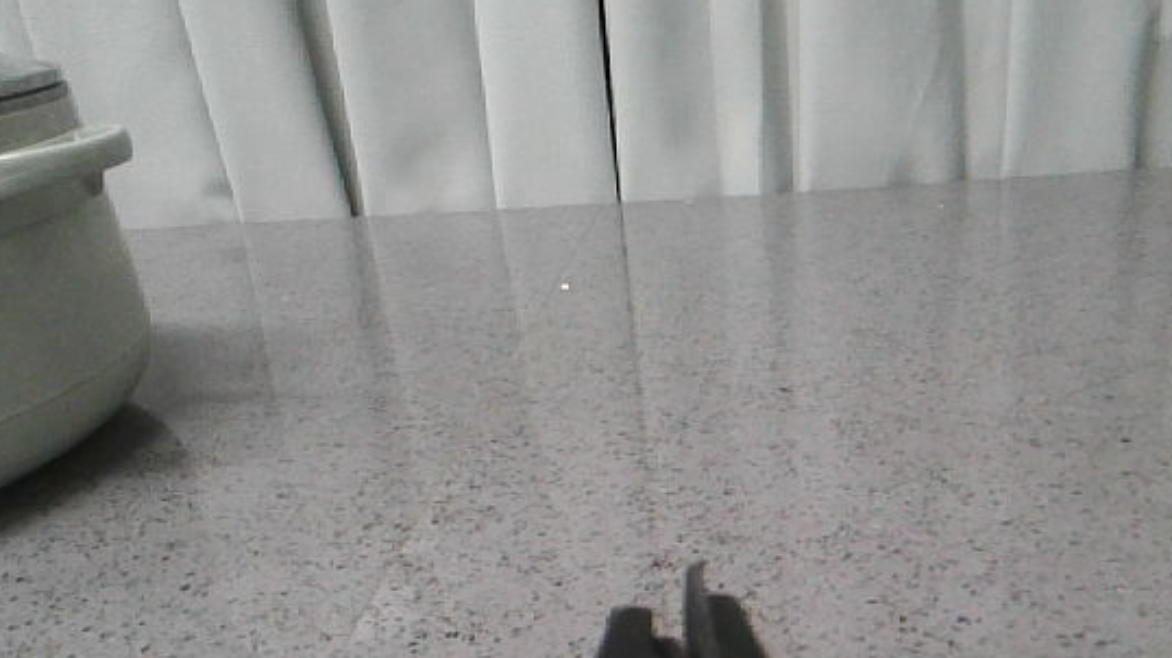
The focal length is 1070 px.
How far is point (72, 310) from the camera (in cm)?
39.3
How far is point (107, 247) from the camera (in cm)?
40.7
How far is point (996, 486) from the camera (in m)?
0.344
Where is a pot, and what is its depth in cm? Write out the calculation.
Pixel: (33, 310)
Edge pixels: (59, 72), (59, 454)
Span in pixels = 454 - 72 = 382 px
True span: about 14.2 cm
Depth = focal length * true span / span in pixels = 1070 * 14.2 / 382 = 39.8 cm
